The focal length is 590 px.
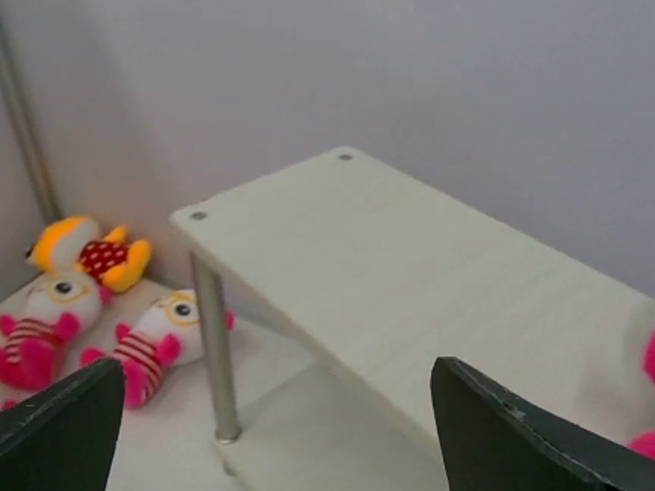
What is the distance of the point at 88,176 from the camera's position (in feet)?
3.06

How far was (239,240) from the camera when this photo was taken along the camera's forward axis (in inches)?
17.43

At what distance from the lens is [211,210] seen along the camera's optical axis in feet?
1.56

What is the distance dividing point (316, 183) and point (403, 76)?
0.537 feet

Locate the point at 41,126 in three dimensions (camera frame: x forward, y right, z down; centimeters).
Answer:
(92.6, -45.4, -19.0)

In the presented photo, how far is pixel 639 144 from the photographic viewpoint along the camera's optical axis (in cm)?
52.6

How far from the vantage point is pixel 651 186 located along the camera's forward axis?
53.8 cm

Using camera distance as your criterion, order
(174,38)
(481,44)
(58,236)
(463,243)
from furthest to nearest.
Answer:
(58,236)
(174,38)
(481,44)
(463,243)

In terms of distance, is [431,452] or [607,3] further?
[607,3]

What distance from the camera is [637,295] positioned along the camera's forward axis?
1.306ft

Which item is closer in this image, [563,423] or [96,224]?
[563,423]

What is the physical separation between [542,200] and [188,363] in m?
0.50

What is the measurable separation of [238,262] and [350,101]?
0.943 ft

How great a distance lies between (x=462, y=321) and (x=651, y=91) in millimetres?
277

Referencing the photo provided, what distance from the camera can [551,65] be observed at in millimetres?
529

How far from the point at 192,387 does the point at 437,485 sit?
13.53 inches

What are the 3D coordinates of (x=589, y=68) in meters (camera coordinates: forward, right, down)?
(0.515, 0.217, -0.146)

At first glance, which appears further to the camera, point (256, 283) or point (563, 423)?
point (256, 283)

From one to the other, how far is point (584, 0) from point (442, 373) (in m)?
0.45

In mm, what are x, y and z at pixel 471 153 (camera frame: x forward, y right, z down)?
(606, 142, -91)

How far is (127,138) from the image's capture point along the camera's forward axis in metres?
0.84

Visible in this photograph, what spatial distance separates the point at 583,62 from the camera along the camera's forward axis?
0.52 meters

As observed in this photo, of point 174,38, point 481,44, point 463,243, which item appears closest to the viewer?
point 463,243
